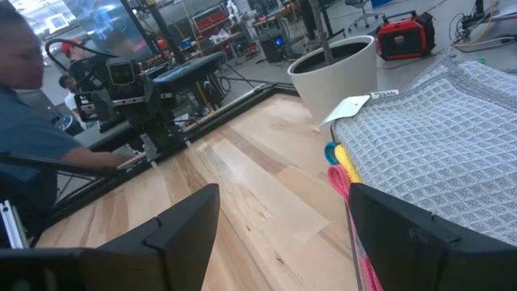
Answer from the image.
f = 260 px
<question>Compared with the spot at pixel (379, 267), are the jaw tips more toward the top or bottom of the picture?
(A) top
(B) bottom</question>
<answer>(A)</answer>
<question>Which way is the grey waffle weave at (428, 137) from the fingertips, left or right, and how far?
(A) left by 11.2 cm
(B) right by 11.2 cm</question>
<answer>(B)</answer>
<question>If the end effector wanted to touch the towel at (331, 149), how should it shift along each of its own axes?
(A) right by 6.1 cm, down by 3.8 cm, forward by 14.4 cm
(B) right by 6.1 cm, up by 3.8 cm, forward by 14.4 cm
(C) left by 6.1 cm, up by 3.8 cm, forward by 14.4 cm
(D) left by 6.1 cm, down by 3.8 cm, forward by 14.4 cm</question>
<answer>(A)</answer>
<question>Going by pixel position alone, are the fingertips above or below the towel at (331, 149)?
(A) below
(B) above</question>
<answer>(A)</answer>
